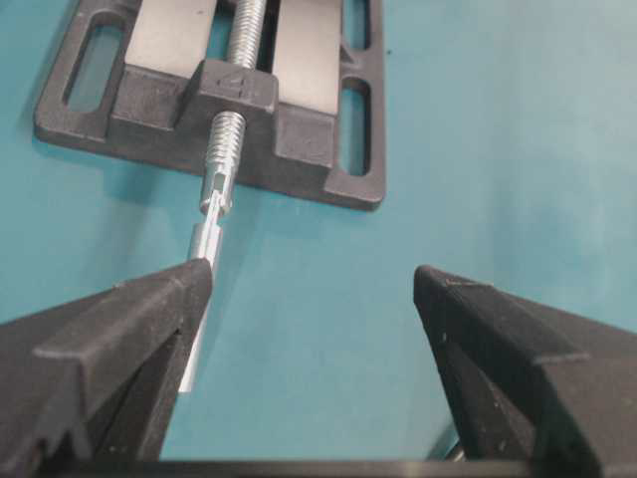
1. What's farther from the viewpoint: the spot at (x=487, y=145) or the spot at (x=173, y=295)?
the spot at (x=487, y=145)
2. Which object has the greater depth, the spot at (x=130, y=65) or the spot at (x=460, y=110)?
the spot at (x=460, y=110)
3. Which sits in front relative to the camera, the spot at (x=275, y=340) or the spot at (x=474, y=228)?
the spot at (x=275, y=340)
4. Could you estimate how far the spot at (x=241, y=408) is from the camera? No need to be exact.
24 cm
5. From the spot at (x=487, y=145), how far is the spot at (x=130, y=65)? No need to be exact.
20 cm
